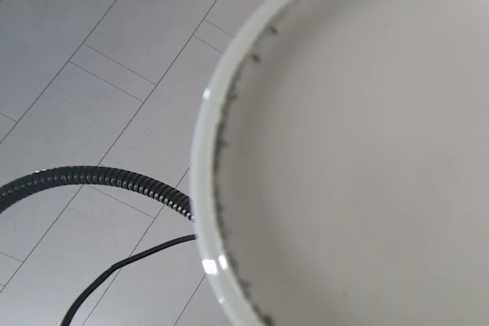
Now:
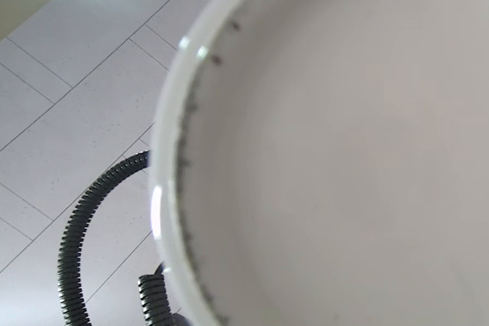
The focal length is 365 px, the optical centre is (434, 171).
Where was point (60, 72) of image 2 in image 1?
[1, 107]
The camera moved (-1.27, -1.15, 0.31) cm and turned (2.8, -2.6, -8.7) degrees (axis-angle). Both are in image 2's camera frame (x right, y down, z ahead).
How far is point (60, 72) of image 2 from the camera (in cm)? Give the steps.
Match in image 1: (1, 107)
Lens distortion: small
With the camera's turn undone = (1, 107) rotated by (-2.8, 2.6, 8.7) degrees = (55, 68)
Parallax in x = 55 − 60 = -5 px, too small to triangulate
Depth ≈ 63.8 cm
